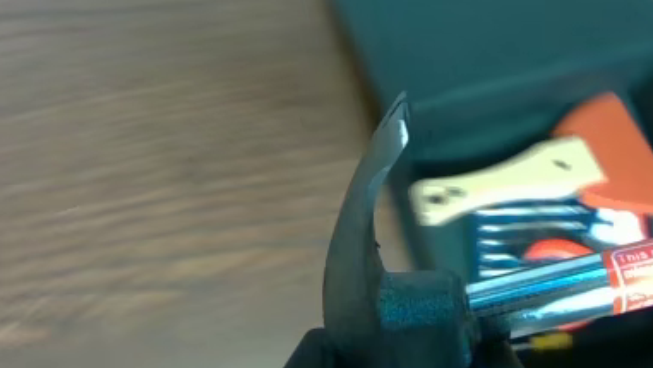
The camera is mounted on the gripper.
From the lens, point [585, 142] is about 353 mm away.
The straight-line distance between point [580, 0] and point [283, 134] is 215 mm.
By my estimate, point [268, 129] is 383 mm from the camera.
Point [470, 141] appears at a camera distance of 356 mm.
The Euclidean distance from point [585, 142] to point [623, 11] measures 88 mm.
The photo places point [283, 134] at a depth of 382 mm.
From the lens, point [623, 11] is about 326 mm away.
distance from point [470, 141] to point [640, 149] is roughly 118 mm
